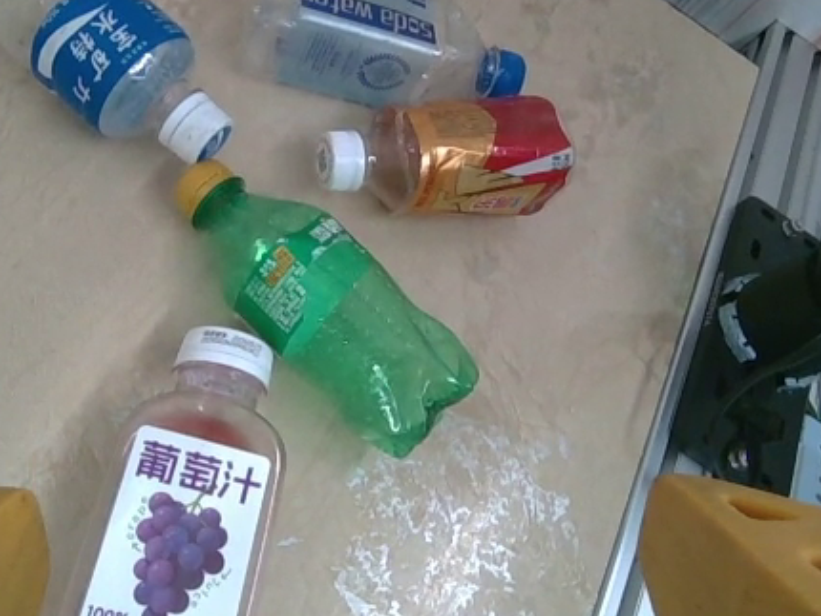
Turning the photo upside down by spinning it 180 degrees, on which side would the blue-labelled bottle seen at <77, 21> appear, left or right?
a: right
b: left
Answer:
a: right
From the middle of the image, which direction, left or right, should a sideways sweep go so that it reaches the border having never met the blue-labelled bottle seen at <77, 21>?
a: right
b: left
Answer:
a: right
